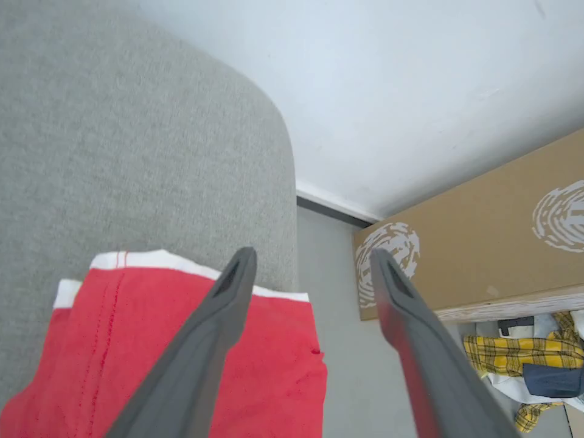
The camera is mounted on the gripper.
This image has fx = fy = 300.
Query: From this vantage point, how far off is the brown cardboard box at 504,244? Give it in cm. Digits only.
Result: 49.9
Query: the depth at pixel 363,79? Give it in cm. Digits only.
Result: 47.1
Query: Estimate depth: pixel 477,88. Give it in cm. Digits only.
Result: 46.8
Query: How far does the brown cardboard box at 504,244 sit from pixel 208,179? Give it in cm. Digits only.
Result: 51.3
